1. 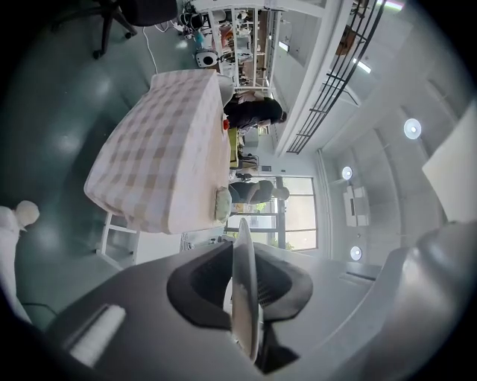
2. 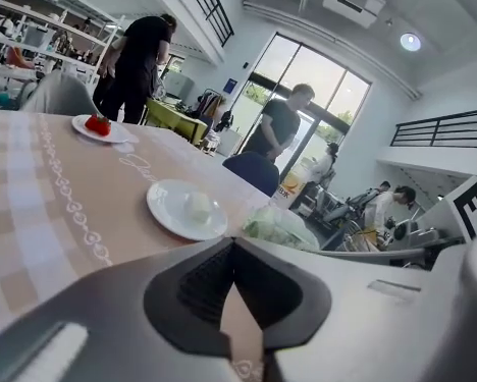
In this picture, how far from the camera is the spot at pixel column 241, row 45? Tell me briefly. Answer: Approximately 3.38 metres.
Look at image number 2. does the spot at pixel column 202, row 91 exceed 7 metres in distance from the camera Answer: no
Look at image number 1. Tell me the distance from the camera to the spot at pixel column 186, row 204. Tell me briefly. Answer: Estimated at 0.25 metres.
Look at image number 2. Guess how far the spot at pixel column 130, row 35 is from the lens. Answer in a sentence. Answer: The spot at pixel column 130, row 35 sits about 0.79 metres away.
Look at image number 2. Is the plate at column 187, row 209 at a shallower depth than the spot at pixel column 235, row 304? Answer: no
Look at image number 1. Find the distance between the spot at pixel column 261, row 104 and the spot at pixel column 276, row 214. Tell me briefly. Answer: ~4.28 metres
